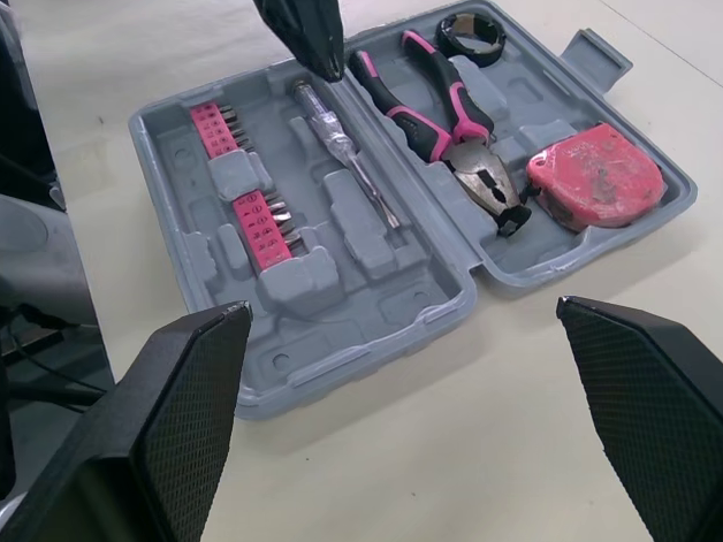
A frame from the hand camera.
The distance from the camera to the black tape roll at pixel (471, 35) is 31.0 cm.
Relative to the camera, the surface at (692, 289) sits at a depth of 22.2 cm.
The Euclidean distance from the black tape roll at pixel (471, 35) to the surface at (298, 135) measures 14.7 cm.
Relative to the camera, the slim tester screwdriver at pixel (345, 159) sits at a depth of 24.9 cm.
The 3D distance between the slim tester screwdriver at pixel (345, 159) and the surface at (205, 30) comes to 18.3 cm.
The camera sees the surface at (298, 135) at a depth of 26.3 cm.
